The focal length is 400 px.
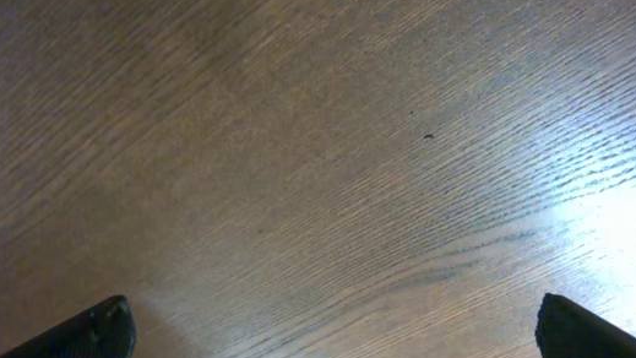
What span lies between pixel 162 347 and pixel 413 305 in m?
0.173

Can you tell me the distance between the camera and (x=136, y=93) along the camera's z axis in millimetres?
207

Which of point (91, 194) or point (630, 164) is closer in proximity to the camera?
point (630, 164)

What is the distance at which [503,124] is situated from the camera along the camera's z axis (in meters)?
0.198

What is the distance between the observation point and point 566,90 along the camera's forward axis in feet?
0.620

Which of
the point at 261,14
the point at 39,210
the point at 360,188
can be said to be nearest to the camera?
the point at 261,14

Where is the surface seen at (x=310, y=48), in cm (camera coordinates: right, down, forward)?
(-0.3, -6.3, 19.1)

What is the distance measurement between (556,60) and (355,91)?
0.316ft

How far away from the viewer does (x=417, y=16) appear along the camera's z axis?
18.2 cm

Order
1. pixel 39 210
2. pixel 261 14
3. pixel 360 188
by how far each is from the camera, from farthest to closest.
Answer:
pixel 39 210
pixel 360 188
pixel 261 14

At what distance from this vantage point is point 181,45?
0.195 meters

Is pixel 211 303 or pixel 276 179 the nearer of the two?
pixel 276 179

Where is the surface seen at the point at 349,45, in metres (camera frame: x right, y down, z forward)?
(0.015, -0.064, 0.189)

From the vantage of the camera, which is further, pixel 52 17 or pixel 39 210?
pixel 39 210

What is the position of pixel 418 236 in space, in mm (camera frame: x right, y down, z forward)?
(58, 33, 227)

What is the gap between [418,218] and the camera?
22.3 centimetres

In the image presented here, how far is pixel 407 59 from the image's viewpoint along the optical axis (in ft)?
0.622

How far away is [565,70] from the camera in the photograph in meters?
0.186

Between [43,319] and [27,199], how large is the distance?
93mm

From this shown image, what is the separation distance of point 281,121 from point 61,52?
11.6 centimetres

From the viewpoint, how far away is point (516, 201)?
21.4 centimetres

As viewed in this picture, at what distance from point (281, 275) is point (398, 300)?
0.074 m
